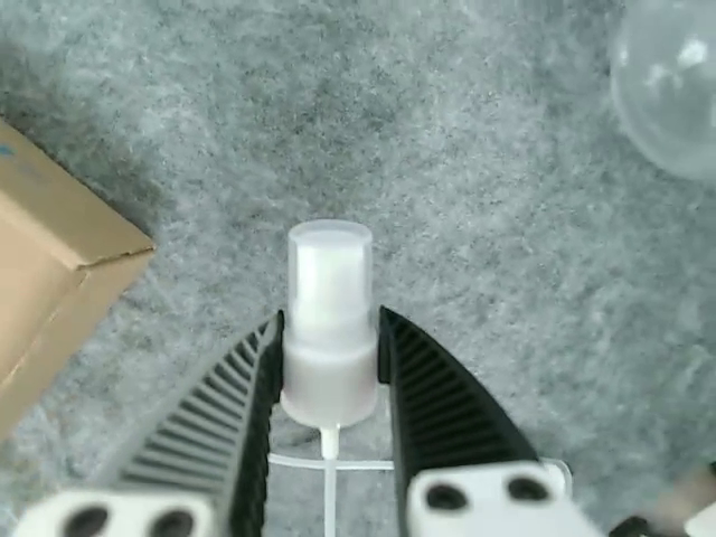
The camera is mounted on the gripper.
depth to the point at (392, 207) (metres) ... 0.181
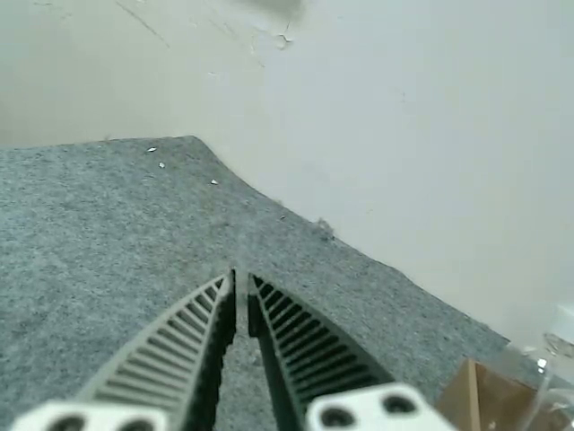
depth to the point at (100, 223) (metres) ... 0.312
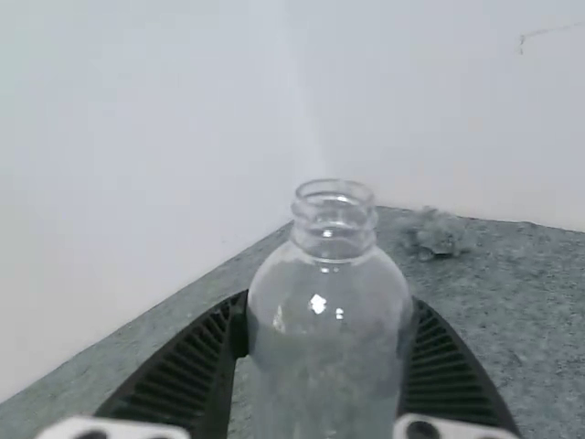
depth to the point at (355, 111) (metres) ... 0.547
